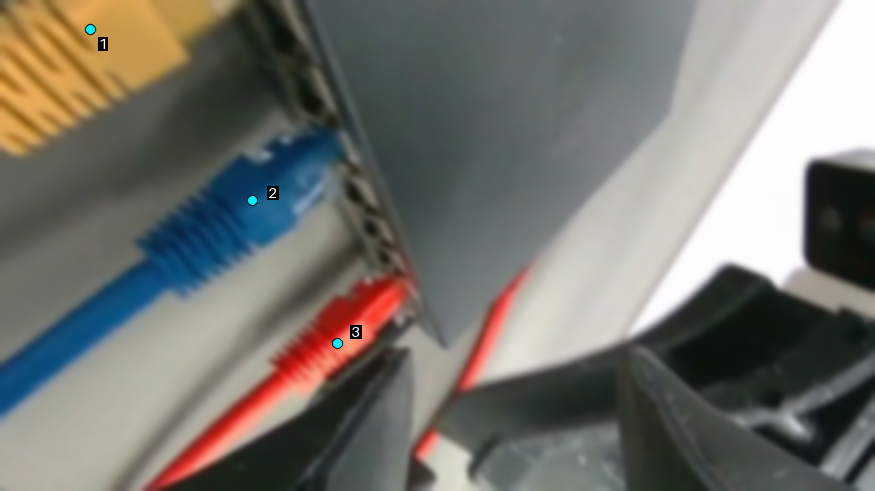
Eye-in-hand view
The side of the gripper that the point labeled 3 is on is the left.
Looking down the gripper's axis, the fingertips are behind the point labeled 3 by 1.4 centimetres.
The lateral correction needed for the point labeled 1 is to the left.
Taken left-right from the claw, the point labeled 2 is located 4.0 centimetres to the left.
